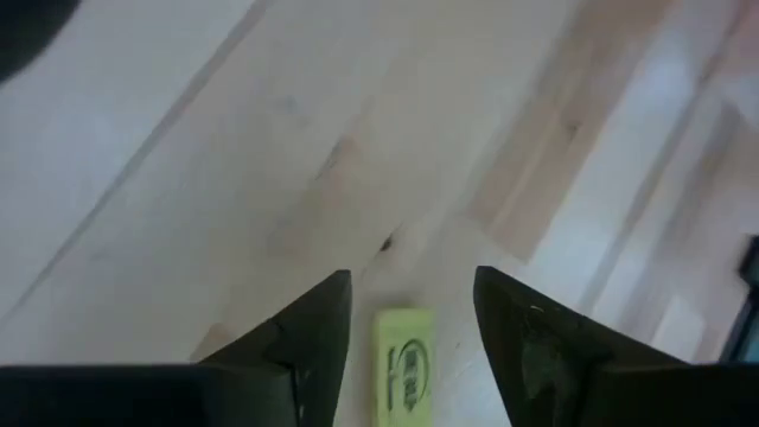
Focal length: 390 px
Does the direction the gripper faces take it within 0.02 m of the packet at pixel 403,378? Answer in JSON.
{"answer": false}
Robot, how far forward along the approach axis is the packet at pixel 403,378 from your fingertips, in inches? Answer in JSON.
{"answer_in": 0.5}
